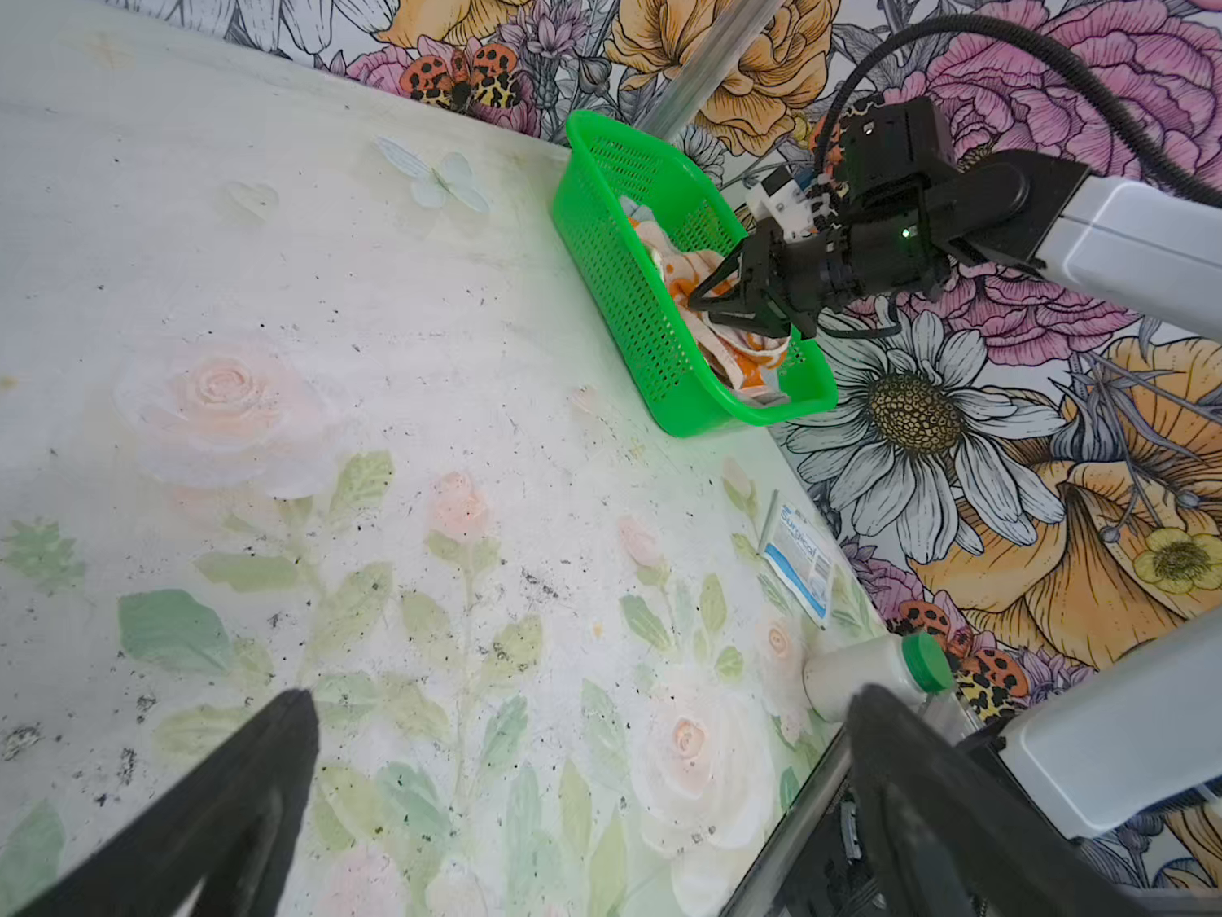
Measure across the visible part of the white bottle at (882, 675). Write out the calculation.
Physical span ≈ 11.3 cm
Opposite edges: (808, 698), (945, 656)
Span in the image = sqrt((945 - 808)^2 + (698 - 656)^2) = 143 px
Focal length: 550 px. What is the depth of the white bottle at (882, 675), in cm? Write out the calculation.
Distance from the camera = focal length * physical span / span in the image = 550 * 11.3 / 143 = 43.5 cm
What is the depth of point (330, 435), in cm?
34.1
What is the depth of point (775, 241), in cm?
46.5
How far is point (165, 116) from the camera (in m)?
0.390
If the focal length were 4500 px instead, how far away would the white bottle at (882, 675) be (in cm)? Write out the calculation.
Distance from the camera = focal length * physical span / span in the image = 4500 * 11.3 / 143 = 355.6 cm
